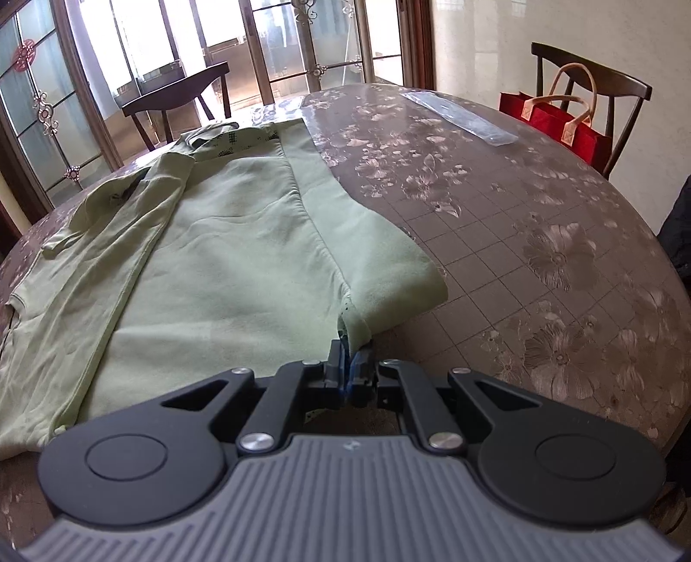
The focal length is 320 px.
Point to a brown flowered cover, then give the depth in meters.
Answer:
[518, 242], 0.263 meters

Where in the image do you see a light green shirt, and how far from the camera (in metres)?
[225, 268], 0.268 metres

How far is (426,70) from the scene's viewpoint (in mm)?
2112

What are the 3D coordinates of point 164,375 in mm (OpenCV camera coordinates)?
(-143, 77, 205)

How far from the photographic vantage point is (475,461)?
0.049 meters

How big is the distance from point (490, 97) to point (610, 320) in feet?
6.765

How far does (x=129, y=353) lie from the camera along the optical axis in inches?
8.67

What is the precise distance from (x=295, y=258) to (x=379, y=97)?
0.475 meters

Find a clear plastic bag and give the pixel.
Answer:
[462, 115]

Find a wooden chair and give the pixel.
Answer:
(622, 87)

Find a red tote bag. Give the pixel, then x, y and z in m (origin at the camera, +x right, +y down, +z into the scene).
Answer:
[557,123], at (0.498, -0.367, 0.596)

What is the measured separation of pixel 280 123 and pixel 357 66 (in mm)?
2133

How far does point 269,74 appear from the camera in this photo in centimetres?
195.0

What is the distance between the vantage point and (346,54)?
2012 mm

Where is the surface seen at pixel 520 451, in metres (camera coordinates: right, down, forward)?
(0.032, 0.034, 0.048)

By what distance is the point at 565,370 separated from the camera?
0.577 ft

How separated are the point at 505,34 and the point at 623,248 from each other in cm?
184.2

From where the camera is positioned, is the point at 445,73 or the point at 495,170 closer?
the point at 495,170

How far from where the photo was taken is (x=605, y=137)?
52.3cm

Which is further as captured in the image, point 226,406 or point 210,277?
point 210,277

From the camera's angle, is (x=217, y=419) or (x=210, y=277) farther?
(x=210, y=277)

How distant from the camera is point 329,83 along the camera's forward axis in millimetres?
2143
